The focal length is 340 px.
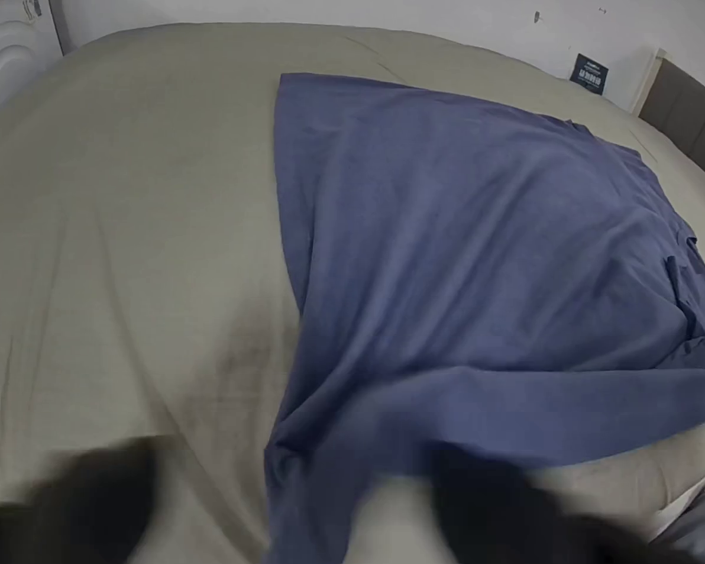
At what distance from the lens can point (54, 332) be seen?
0.150 m

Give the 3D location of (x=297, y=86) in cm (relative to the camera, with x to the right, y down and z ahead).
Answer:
(-6.0, -24.7, 37.4)

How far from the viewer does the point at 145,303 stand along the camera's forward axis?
17.4 centimetres

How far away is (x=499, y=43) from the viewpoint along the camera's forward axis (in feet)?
2.956

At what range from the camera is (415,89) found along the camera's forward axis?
0.404 metres

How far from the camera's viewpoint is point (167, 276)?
0.617ft

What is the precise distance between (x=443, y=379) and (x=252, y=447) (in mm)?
102

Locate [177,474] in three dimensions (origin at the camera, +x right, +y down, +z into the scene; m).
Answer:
(-0.078, 0.090, 0.123)

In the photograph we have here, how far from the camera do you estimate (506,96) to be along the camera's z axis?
1.685ft

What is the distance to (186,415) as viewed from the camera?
0.465 ft

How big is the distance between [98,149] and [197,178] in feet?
0.493

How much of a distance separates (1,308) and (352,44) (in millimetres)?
723

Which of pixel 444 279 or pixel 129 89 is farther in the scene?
pixel 129 89

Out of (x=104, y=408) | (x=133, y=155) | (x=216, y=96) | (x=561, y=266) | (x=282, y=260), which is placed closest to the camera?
(x=104, y=408)

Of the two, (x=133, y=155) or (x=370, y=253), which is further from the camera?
(x=133, y=155)

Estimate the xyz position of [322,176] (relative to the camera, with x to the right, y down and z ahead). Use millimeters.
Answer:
(-22, -84, 258)

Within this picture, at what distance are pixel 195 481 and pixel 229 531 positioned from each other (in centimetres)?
2.9

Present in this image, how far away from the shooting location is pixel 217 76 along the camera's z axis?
0.399 meters

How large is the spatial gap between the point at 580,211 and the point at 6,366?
482 mm

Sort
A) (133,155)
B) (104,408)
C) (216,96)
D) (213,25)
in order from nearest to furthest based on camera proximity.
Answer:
(104,408) → (133,155) → (216,96) → (213,25)

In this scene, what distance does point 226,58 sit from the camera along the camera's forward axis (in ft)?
1.497

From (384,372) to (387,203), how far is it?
4.94 inches

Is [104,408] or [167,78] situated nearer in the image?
[104,408]
